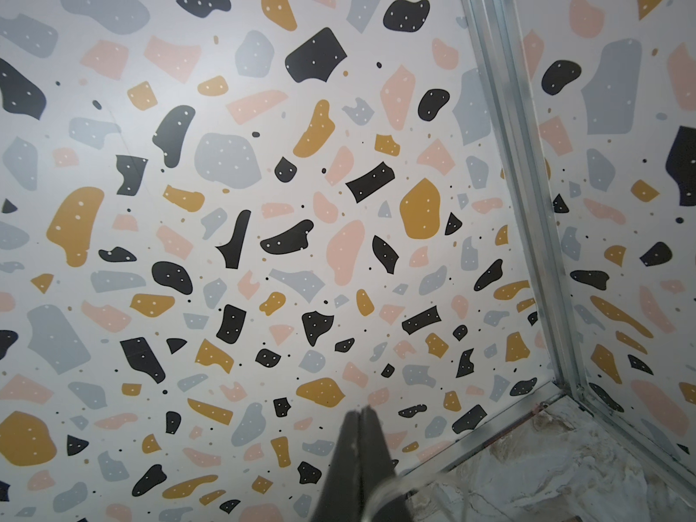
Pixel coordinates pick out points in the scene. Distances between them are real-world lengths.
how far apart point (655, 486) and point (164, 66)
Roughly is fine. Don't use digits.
Six hundred thirty-four millimetres
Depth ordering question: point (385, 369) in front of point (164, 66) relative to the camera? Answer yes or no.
No
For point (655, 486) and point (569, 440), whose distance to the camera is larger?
Point (569, 440)
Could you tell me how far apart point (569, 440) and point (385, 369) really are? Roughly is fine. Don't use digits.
Two hundred fifty-six millimetres
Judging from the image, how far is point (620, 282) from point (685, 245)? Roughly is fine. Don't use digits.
Eighty millimetres
